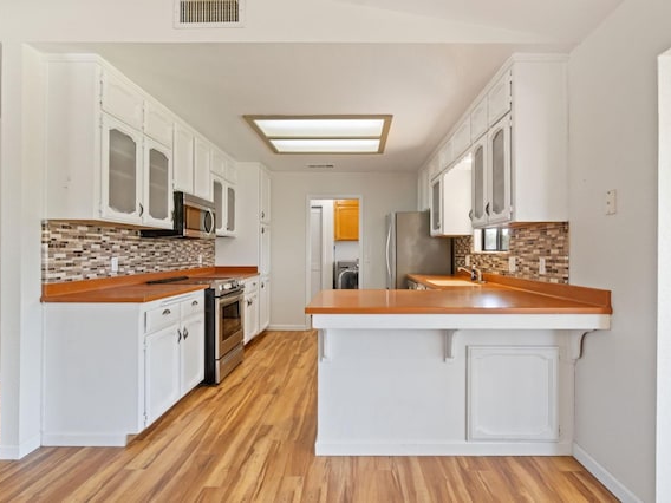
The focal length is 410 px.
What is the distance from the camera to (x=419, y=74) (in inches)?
102

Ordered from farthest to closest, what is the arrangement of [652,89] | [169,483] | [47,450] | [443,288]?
[443,288] > [47,450] > [169,483] > [652,89]

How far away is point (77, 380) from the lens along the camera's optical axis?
2453mm

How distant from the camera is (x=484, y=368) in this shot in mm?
2252

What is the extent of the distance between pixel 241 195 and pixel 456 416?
3.91 m

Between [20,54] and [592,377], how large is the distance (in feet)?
11.8

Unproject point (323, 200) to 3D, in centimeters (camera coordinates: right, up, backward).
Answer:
(-19, 81, -645)

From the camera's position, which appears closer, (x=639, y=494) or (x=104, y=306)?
(x=639, y=494)

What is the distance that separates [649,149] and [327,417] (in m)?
2.03

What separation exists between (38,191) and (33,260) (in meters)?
0.40

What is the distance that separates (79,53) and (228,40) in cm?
96

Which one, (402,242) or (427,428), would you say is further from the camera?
(402,242)

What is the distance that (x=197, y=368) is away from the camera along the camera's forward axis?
332cm

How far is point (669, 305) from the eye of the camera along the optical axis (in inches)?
63.4

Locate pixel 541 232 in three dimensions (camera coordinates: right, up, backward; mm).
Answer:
(1384, 130, -2673)

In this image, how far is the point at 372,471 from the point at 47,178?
99.1 inches

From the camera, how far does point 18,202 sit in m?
2.36

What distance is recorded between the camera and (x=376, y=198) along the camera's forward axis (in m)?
5.86

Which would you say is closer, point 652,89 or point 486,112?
point 652,89

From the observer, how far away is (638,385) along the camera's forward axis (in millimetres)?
1734

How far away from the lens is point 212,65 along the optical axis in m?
2.51

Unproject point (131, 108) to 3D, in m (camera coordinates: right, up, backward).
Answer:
(-1.40, 0.99, -2.86)

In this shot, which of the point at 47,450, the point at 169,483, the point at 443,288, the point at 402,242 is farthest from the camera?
the point at 402,242
